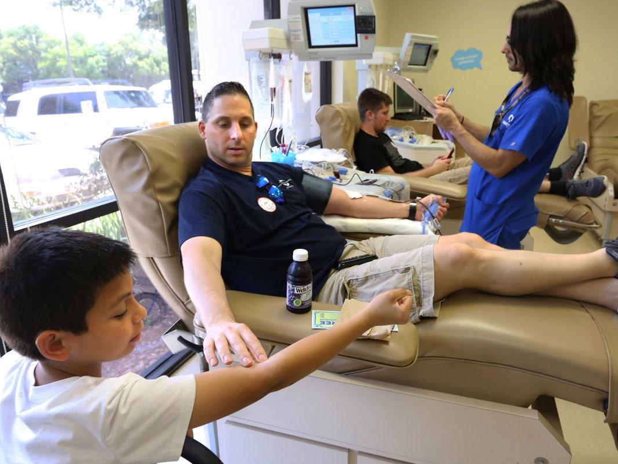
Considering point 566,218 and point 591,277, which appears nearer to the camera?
point 591,277

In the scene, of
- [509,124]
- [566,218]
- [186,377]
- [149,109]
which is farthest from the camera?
[566,218]

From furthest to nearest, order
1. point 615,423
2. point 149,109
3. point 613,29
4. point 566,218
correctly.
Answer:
point 613,29, point 566,218, point 149,109, point 615,423

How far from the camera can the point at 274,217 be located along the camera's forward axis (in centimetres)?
150

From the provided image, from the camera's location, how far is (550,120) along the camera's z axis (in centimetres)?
150

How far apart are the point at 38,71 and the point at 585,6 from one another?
520cm

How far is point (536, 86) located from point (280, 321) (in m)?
1.23

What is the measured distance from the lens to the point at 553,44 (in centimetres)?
149

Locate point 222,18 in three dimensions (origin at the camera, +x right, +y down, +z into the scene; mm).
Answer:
(-502, -1241, 2617)

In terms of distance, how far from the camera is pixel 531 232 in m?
3.74

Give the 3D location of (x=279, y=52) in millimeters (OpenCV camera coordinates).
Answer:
(-141, -858, 2138)

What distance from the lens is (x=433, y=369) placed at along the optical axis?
1161 millimetres

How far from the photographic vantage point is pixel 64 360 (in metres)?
0.71

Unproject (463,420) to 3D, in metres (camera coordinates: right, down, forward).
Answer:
(0.38, 0.47, 1.10)

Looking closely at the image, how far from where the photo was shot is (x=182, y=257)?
1218 millimetres

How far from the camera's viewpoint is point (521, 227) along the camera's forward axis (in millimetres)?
1741

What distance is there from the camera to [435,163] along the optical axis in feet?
10.2

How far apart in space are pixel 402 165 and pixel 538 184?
1491 mm

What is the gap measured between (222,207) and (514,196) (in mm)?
1096

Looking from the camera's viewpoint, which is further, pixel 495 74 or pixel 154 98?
pixel 495 74

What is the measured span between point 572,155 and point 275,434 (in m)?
3.21

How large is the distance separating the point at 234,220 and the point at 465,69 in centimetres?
467
